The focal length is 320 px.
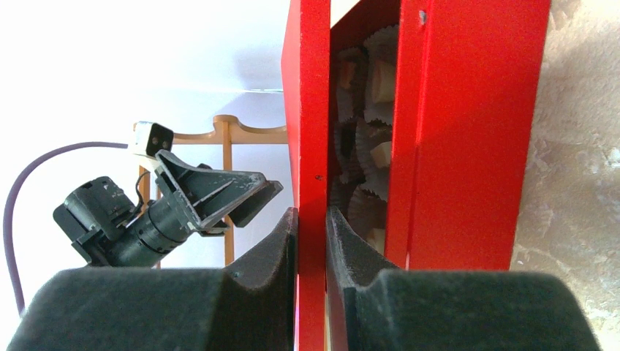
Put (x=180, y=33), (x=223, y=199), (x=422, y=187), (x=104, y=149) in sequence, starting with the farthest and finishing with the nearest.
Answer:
(x=104, y=149), (x=180, y=33), (x=223, y=199), (x=422, y=187)

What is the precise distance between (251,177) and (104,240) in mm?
189

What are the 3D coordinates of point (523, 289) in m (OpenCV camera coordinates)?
(0.022, 0.012, 0.034)

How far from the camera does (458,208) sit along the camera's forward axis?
0.480 feet

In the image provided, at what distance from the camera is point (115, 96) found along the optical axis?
26.31 inches

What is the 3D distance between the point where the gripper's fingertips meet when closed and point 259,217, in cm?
53.4

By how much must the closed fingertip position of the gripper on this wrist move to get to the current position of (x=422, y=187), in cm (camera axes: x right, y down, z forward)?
(4.9, -1.2, -0.7)

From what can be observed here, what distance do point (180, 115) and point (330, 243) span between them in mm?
687

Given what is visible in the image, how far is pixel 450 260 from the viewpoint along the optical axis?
151mm

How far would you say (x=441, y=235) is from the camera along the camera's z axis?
0.485 ft

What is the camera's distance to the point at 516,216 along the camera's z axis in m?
0.149

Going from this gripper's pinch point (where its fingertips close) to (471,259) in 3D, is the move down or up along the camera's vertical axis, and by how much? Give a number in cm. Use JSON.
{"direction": "down", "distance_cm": 2.3}

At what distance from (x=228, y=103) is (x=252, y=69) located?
0.420 ft

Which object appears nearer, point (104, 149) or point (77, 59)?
point (77, 59)

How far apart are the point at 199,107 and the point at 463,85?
66.8 cm

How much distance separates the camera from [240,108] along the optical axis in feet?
2.380

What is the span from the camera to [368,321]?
0.031m

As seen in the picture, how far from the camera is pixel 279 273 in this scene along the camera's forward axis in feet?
0.245

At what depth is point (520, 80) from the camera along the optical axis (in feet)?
0.439

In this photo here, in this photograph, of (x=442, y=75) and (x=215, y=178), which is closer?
(x=442, y=75)

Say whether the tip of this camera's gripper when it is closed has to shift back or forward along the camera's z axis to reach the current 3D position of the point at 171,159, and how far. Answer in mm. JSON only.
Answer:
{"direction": "forward", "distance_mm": 190}

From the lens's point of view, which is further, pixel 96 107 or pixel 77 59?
pixel 96 107

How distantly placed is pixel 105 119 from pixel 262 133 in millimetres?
349

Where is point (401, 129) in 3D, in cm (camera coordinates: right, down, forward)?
(3.6, -2.2, 13.5)

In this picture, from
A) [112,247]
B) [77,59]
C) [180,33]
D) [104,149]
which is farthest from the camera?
[104,149]

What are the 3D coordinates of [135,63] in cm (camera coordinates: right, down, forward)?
(-33.1, -21.4, 57.7)

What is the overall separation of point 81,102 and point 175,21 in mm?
351
